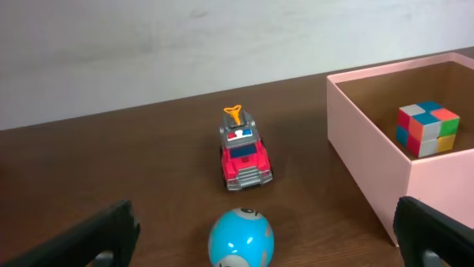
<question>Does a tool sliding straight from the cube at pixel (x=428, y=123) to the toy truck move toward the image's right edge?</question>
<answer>no</answer>
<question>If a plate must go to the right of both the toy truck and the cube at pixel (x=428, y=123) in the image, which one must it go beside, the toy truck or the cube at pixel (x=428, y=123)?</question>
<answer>the cube</answer>
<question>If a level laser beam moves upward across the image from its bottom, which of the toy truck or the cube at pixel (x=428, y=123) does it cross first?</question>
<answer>the toy truck</answer>
